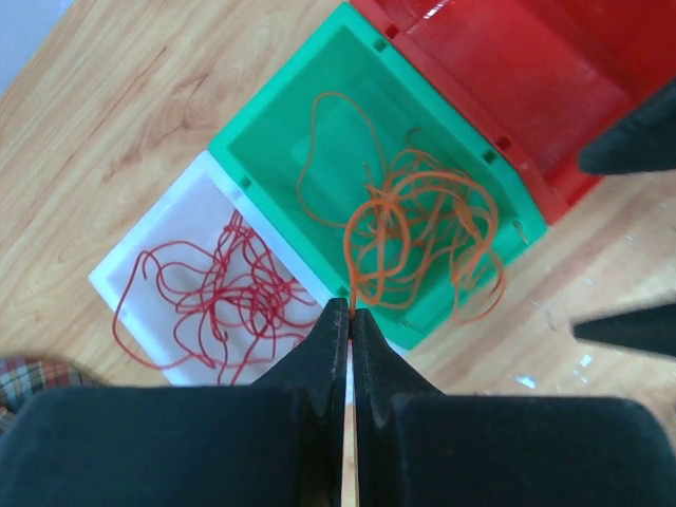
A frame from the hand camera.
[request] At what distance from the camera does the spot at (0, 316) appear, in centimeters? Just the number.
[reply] 42.4
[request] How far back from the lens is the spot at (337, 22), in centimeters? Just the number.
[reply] 26.4
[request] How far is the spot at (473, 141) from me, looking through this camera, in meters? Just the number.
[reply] 0.247
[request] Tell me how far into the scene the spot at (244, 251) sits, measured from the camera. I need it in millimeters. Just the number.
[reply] 348
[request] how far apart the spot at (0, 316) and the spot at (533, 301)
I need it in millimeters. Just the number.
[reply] 461
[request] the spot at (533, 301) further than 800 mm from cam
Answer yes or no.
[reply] no
